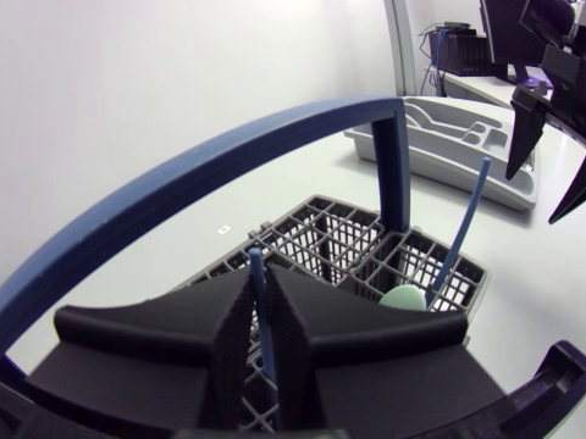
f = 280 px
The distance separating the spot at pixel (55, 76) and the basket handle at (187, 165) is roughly 0.547 m.
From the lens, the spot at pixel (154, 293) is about 0.321 m away.
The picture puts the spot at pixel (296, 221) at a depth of 0.200 m.
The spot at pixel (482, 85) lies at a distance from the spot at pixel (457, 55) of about 0.201 m.
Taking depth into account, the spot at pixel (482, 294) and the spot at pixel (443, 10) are 2.210 m apart.
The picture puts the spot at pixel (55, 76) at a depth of 0.321 m.
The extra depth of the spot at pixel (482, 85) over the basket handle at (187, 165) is 0.779 m.
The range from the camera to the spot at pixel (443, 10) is 1.351 m.
